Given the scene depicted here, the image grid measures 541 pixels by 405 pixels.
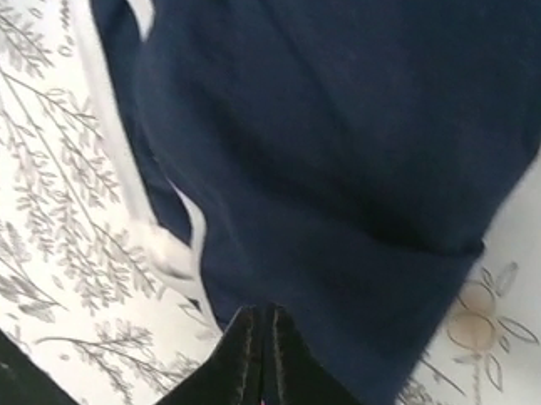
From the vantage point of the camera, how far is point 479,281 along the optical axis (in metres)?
0.173

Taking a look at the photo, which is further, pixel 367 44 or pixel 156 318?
pixel 156 318

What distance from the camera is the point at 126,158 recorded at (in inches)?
8.66

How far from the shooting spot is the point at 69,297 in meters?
0.252

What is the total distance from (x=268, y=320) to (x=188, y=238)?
0.086 m

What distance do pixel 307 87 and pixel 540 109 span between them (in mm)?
58

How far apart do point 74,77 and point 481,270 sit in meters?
0.144

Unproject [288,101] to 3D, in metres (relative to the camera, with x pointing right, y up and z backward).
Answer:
(0.005, 0.027, -0.177)

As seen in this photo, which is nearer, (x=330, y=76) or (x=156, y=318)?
(x=330, y=76)

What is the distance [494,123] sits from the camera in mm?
158

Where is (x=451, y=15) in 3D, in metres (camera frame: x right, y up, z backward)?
(0.042, 0.043, -0.155)

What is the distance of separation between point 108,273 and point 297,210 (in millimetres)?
91

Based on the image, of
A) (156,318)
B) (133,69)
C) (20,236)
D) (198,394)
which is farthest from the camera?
(20,236)

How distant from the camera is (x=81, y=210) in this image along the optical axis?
237 millimetres

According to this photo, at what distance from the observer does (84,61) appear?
21.8 cm

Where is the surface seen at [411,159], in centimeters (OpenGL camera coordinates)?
(3.6, 1.1, -16.8)

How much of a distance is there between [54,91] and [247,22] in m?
0.085

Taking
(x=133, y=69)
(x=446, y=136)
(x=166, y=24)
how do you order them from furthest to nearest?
1. (x=133, y=69)
2. (x=166, y=24)
3. (x=446, y=136)

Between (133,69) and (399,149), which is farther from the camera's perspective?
(133,69)

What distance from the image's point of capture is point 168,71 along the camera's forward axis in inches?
7.28

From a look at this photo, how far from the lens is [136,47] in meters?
0.202

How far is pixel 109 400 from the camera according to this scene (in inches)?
10.16

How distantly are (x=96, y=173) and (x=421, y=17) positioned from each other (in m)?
0.124
